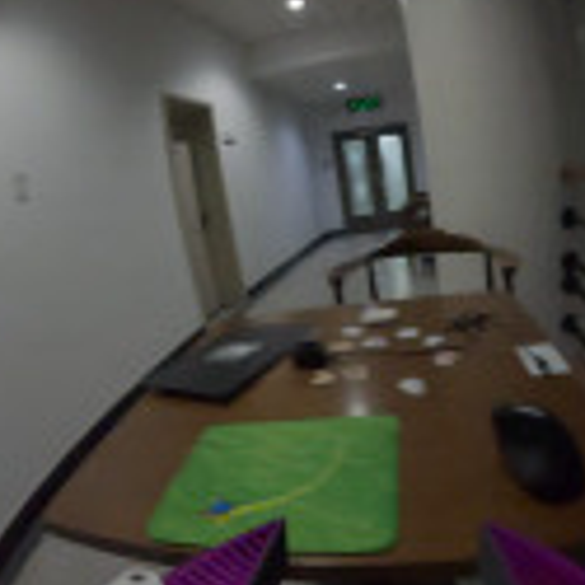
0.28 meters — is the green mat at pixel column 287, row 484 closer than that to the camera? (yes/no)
No

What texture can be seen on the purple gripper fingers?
They have a row of ridges or slats.

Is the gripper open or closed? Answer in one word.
Open

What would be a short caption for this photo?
Cluttered desk beside a hallway

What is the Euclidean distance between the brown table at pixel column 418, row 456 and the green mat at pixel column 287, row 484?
0.14 meters

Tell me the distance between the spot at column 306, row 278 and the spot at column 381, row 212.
2.79 meters

